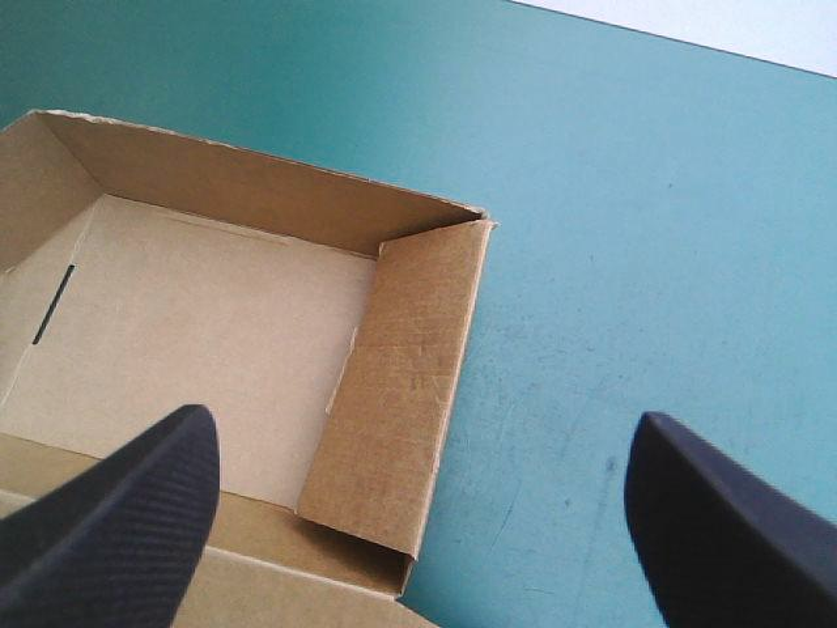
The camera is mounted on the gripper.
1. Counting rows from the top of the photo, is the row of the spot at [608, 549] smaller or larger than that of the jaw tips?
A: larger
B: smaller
A: larger
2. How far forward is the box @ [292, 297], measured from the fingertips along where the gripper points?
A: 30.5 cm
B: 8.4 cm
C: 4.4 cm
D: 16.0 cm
A: 30.5 cm
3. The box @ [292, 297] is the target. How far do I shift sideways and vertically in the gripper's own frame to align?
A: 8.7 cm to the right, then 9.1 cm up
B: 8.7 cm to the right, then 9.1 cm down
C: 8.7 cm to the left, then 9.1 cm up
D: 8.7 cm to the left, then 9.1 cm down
D: 8.7 cm to the left, then 9.1 cm down
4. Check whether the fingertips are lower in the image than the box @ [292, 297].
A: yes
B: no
A: yes
